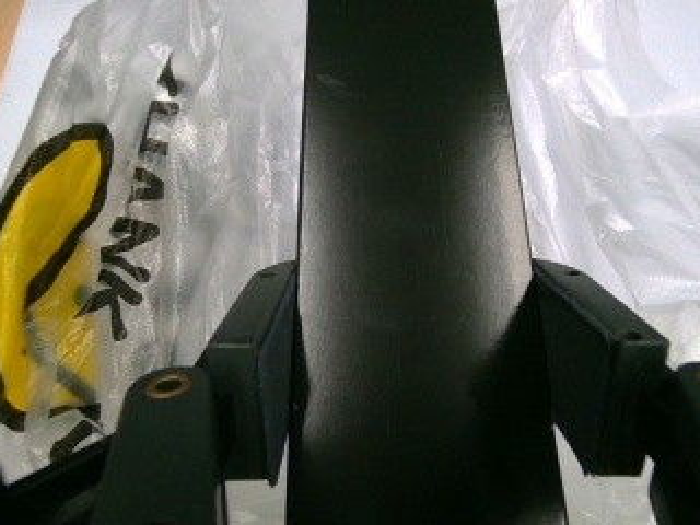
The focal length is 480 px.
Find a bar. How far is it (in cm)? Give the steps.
Pixel: (405, 219)
Edge pixels: (300, 262), (528, 262)
Span in the image = 528 - 300 = 228 px
Actual span ~ 4.3 cm
Depth = focal length * actual span / span in the image = 480 * 4.3 / 228 = 9.1 cm
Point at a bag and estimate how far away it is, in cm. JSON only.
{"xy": [611, 165], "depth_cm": 23.4}
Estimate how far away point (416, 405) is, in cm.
7.9
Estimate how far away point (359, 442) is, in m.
0.077
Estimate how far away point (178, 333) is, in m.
0.184
